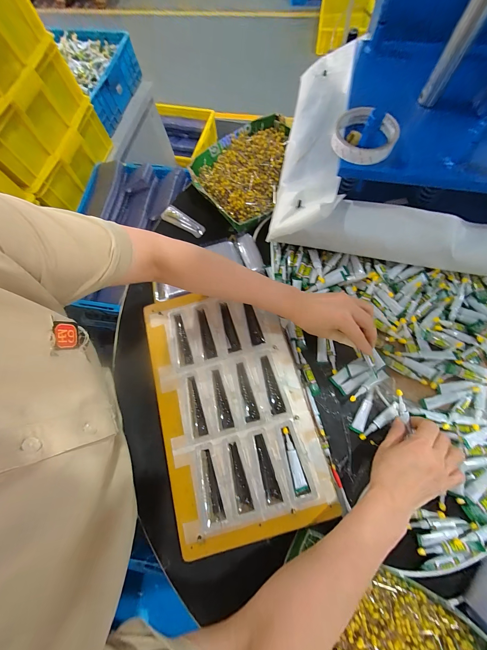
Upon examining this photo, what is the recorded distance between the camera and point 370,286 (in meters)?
0.435

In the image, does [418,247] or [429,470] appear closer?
[429,470]

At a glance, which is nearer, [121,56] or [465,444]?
[465,444]

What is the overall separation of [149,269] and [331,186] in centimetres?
33.3

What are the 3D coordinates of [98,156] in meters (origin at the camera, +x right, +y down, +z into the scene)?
(-0.516, -0.600, 0.851)

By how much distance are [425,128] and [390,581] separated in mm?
702

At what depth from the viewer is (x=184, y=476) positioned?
35.2cm

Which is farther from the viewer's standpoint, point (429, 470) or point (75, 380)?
point (429, 470)

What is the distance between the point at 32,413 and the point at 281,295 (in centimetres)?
28.7

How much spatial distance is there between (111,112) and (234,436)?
1.176 meters

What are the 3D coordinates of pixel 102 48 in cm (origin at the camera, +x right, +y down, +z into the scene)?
(-53.4, -104.9, 90.5)

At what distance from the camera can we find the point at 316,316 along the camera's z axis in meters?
0.326

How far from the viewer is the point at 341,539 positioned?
0.267 meters

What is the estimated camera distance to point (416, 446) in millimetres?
297

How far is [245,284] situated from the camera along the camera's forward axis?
1.098 feet

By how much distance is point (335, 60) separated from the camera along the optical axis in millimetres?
490

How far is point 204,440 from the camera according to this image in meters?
0.363

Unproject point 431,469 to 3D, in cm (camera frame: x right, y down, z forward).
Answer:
(22.4, 17.1, 28.4)

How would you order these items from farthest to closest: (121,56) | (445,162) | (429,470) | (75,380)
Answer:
(121,56), (445,162), (429,470), (75,380)

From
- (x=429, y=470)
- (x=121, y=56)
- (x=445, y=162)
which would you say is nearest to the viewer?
(x=429, y=470)

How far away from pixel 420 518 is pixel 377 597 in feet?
0.378

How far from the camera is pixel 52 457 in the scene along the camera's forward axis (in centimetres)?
18.3

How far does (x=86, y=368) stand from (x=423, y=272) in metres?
0.540
